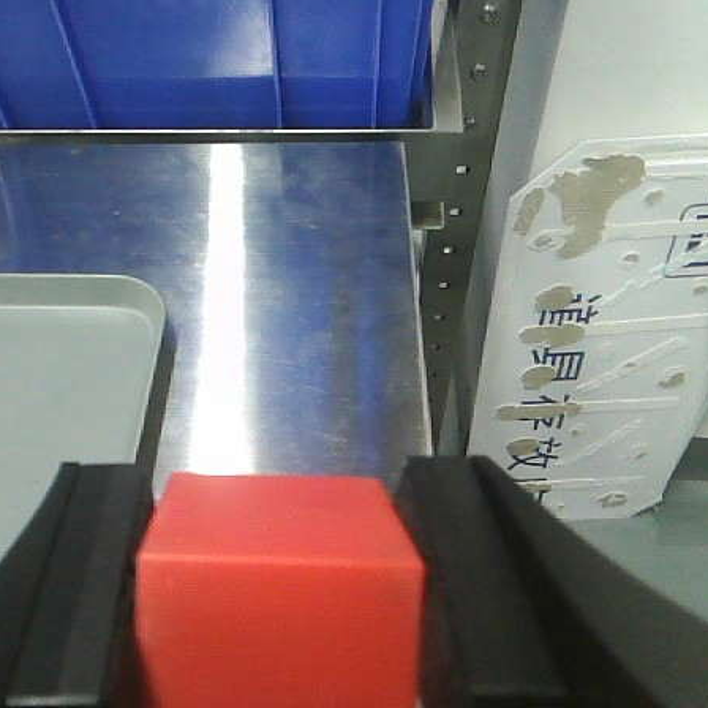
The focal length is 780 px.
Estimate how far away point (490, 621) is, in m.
0.080
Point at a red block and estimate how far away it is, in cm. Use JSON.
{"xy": [282, 582], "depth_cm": 8.5}
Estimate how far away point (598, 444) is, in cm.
112.3
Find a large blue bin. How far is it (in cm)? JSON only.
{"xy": [57, 37], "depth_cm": 49.1}
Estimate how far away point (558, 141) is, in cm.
76.6
